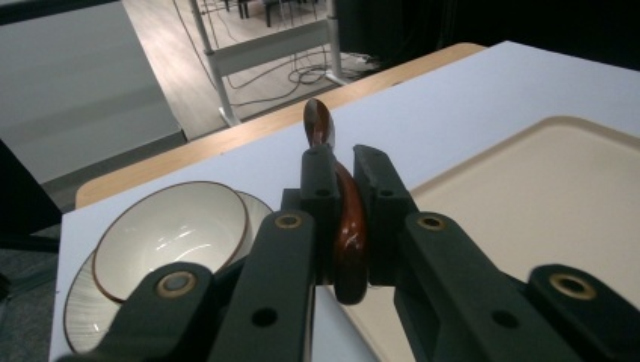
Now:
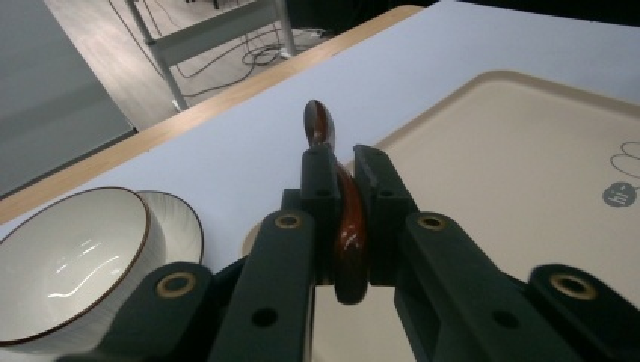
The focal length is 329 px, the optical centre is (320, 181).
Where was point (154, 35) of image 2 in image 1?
[213, 46]
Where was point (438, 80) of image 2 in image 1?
[502, 119]
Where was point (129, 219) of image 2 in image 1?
[223, 211]
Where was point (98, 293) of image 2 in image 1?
hidden
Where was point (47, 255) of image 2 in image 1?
[149, 235]
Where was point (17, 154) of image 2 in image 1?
[77, 141]
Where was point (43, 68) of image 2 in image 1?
[113, 67]
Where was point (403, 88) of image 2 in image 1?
[467, 122]
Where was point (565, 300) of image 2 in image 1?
on the gripper
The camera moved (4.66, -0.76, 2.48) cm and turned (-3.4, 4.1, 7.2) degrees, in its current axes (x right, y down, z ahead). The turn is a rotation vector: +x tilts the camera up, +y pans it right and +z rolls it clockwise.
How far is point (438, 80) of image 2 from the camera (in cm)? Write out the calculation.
In image 1: (502, 119)
Lens distortion: small
With the camera's turn undone = (502, 119) rotated by (3.4, -4.1, -7.2) degrees = (465, 81)
Shift in x = 465 - 438 = 27 px
Pixels from centre = 465 - 320 = 145 px
Depth = (focal length * move right - pixels from centre * move ahead) / shift = (329 * 4.66 - 145 * 2.48) / 27 = (1533.14 - 359.6) / 27 = 1173.54 / 27 = 43.5 cm
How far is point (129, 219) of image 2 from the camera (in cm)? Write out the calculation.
In image 1: (223, 211)
Lens distortion: small
With the camera's turn undone = (223, 211) rotated by (3.4, -4.1, -7.2) degrees = (201, 206)
Shift in x = 201 - 129 = 72 px
Pixels from centre = 201 - 320 = -119 px
Depth = (focal length * move right - pixels from centre * move ahead) / shift = (329 * 4.66 - (-119) * 2.48) / 72 = (1533.14 - (-295.12)) / 72 = 1828.26 / 72 = 25.4 cm
